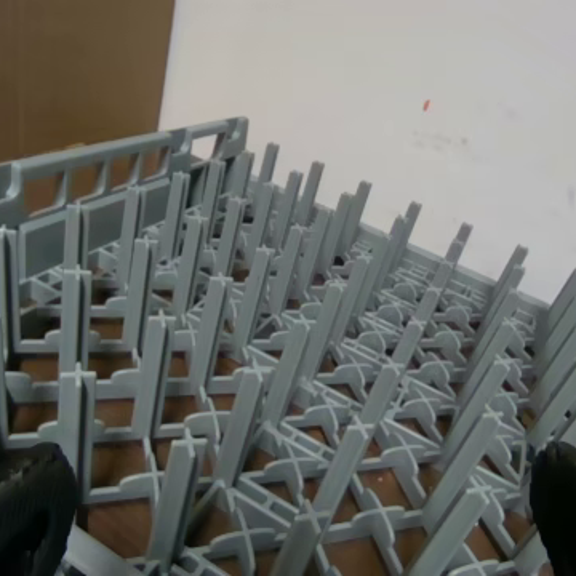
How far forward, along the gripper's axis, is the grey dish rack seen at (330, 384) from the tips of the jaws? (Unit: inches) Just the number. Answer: 9.0
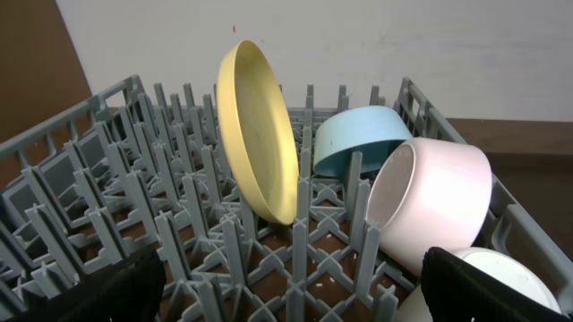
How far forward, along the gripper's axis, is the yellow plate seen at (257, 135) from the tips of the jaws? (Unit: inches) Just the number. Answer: 9.2
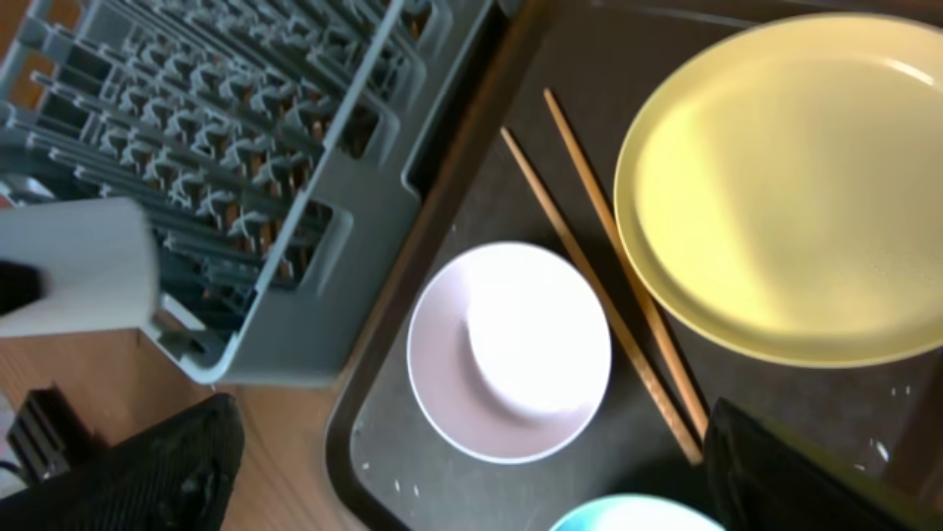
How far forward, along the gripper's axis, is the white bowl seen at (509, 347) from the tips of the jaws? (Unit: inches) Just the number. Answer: 7.4
